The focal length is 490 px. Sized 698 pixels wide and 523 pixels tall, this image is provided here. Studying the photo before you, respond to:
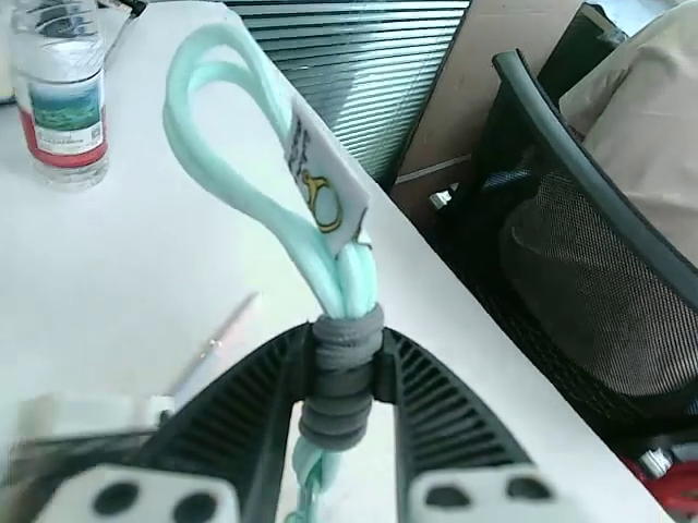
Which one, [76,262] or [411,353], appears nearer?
[411,353]

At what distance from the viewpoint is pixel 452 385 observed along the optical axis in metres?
0.109

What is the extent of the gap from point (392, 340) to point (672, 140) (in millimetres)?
564

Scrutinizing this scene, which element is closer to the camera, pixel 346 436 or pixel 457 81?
pixel 346 436

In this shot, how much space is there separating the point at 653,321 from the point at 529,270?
15.1 cm

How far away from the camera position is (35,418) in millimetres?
328

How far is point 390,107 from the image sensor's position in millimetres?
1200

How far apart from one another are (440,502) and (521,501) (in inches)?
0.47

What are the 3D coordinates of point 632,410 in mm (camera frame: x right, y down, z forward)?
(363, 199, 658)

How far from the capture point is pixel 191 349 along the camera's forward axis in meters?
0.402

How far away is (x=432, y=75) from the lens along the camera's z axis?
1.180 meters

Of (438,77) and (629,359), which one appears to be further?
(438,77)

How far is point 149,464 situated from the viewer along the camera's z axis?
83mm

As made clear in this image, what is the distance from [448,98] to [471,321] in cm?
85.7

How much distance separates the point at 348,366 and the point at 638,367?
60.8 cm

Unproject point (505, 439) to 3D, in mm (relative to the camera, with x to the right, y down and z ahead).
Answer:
(27, 33, 92)

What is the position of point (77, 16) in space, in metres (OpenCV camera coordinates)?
(-0.190, -0.165, 0.331)

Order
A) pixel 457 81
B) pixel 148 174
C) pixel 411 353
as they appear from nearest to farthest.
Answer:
pixel 411 353, pixel 148 174, pixel 457 81

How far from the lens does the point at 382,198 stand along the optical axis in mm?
579

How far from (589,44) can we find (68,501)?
5.122 ft

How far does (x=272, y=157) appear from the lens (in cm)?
55.0

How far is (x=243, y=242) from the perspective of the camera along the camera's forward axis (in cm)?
47.5

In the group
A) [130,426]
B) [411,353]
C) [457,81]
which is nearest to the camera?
[411,353]
